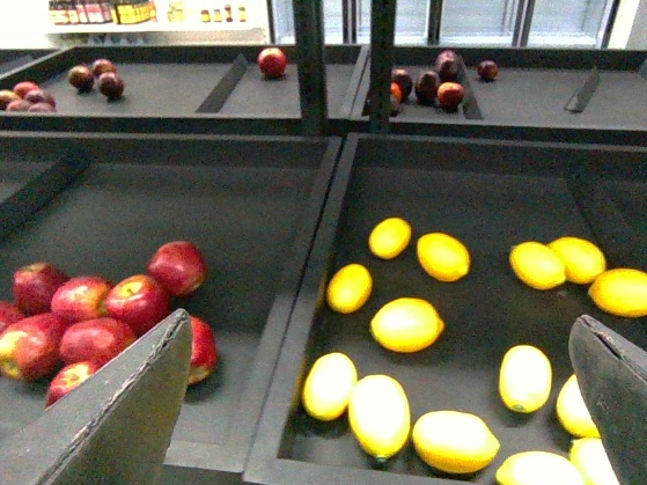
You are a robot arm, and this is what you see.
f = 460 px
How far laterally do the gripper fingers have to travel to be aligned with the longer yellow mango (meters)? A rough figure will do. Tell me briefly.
Best guess: 0.10 meters right.
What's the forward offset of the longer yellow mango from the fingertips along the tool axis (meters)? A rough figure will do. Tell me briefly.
Around 0.21 meters to go.
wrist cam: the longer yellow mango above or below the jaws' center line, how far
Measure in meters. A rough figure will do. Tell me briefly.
Should be 0.34 meters down.
